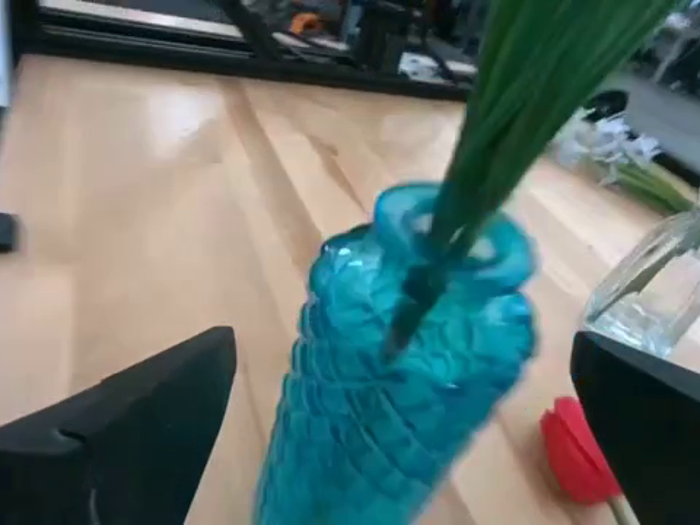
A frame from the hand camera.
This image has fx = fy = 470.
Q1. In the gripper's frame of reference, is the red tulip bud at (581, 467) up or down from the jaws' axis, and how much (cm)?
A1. 8.9 cm down

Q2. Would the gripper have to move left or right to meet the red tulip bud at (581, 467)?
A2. right

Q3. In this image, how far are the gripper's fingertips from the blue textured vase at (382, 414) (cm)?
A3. 2.1 cm

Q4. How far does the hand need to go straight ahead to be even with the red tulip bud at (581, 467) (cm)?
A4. 5.5 cm

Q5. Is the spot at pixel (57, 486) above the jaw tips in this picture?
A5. no

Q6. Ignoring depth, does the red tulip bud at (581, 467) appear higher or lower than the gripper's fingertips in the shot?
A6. lower

